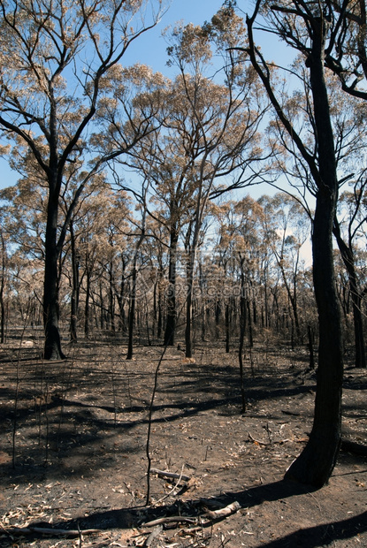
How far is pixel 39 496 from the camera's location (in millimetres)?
3133

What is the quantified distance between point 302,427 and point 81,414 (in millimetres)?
3571

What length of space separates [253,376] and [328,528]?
277 inches

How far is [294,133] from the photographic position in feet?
13.1

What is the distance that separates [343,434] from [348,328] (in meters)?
17.3

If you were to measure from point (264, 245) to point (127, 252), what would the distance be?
37.2ft

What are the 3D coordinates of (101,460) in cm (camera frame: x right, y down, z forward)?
(-97, 219, 406)

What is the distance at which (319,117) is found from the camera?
3760mm

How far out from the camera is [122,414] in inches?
229

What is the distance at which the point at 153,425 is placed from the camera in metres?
5.41

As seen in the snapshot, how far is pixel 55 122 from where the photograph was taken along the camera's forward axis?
10.6 m

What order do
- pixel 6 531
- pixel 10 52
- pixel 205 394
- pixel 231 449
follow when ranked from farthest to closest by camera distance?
pixel 10 52
pixel 205 394
pixel 231 449
pixel 6 531

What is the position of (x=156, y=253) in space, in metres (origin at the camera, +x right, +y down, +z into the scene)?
(-2.13, -1.61, 26.73)

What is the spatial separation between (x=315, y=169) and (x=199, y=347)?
47.4 feet

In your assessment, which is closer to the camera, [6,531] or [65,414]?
[6,531]

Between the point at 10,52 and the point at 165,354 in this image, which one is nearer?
the point at 10,52

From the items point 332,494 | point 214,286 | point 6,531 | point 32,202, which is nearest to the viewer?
point 6,531

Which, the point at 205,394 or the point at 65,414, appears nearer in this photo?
the point at 65,414

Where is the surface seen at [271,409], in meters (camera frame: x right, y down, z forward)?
(1.68, 2.58, 6.56)

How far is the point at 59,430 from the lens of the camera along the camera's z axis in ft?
15.5

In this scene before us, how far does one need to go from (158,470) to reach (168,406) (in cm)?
290

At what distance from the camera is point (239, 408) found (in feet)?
21.5

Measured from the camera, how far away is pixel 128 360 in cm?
1150
